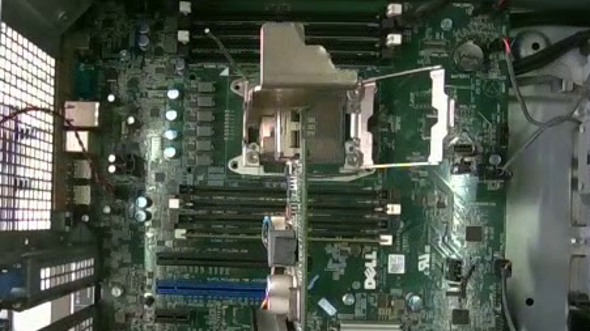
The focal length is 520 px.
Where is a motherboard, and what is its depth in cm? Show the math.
Position in the image: (232, 162)
Opposite edges: (73, 207), (504, 207)
Apparent size = 504 - 73 = 431 px
Physical size: about 30.1 cm
Distance from the camera = focal length * physical size / apparent size = 520 * 30.1 / 431 = 36.3 cm
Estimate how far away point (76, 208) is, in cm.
36.0
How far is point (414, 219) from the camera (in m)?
0.361
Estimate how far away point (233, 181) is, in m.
0.369
